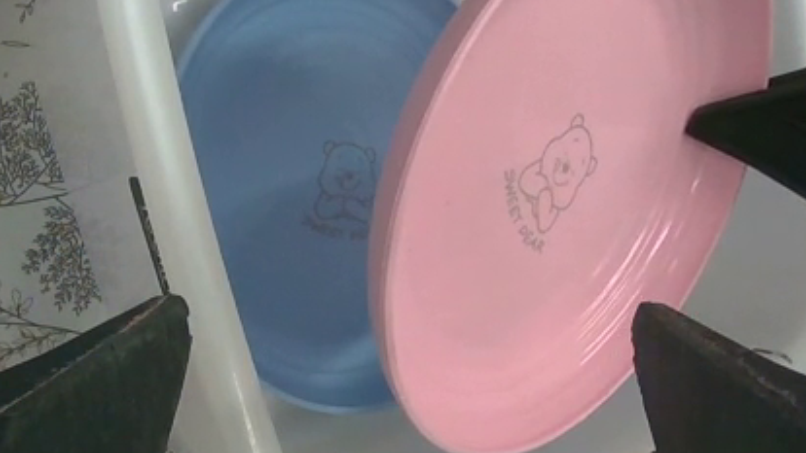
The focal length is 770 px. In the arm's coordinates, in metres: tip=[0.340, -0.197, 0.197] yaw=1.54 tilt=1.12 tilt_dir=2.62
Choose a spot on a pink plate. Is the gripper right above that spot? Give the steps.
Pink plate: pixel (549, 203)
Spot straight below the gripper: (78, 287)
Error right in the image ≈ 0.112 m
Error up in the image ≈ 0.030 m
Image right, in the arm's axes = (cos(yaw), sin(yaw)) = (cos(1.54), sin(1.54)) = (0.031, 1.000)
Image up, in the arm's axes = (-sin(yaw), cos(yaw)) = (-1.000, 0.031)
Move = error right × image right + error up × image up = 0.112 × (0.031, 1.000) + 0.030 × (-1.000, 0.031) = (-0.027, 0.113) m
Target = tip + move = (0.340, -0.197) + (-0.027, 0.113) = (0.313, -0.084) m
Length of the move = √((-0.027)² + 0.113²) = 0.116 m
Lined up (within 0.02 m)? 0.116 ≥ 0.02, so no
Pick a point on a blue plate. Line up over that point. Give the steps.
Blue plate: pixel (298, 70)
Spot straight below the gripper: (78, 287)
Error right in the image ≈ 0.084 m
Error up in the image ≈ 0.091 m
Image right, in the arm's axes = (cos(yaw), sin(yaw)) = (cos(1.54), sin(1.54)) = (0.031, 1.000)
Image up, in the arm's axes = (-sin(yaw), cos(yaw)) = (-1.000, 0.031)
Move = error right × image right + error up × image up = 0.084 × (0.031, 1.000) + 0.091 × (-1.000, 0.031) = (-0.088, 0.087) m
Target = tip + move = (0.340, -0.197) + (-0.088, 0.087) = (0.252, -0.110) m
Length of the move = √((-0.088)² + 0.087²) = 0.124 m
Lined up before moving (within 0.02 m)? 0.124 ≥ 0.02, so no
